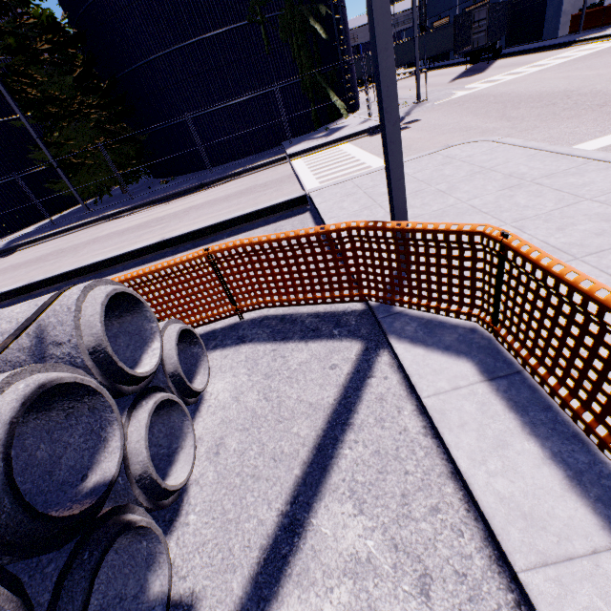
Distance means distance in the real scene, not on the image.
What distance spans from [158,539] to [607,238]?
19.0ft

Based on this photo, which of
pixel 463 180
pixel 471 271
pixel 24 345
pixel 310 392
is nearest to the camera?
pixel 24 345

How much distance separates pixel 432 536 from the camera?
2.12 meters

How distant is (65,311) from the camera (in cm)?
231

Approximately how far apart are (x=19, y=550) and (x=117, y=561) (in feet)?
3.62

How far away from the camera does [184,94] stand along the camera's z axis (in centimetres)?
1780

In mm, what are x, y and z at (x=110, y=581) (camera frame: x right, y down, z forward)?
(-1480, 2096, 2316)

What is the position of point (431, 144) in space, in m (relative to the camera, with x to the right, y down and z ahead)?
(4.35, -5.57, 10.58)

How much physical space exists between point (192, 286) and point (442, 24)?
54983 millimetres

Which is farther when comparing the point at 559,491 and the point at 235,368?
the point at 235,368

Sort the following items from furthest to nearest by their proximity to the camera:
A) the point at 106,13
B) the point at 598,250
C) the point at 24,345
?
the point at 106,13, the point at 598,250, the point at 24,345

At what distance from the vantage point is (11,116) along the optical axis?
20141 mm

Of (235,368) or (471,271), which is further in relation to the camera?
(235,368)

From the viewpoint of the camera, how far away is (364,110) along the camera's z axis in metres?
22.5

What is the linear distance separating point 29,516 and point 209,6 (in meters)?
21.9

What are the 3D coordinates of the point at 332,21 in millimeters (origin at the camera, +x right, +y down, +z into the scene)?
(1694, -17679, 19016)

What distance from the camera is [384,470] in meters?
2.54

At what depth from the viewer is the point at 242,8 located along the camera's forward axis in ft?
52.3

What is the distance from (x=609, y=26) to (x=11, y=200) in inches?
1759

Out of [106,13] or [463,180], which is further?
[106,13]

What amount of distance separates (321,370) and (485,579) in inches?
84.7

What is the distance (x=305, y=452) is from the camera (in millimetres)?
2844

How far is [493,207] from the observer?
5.29 meters
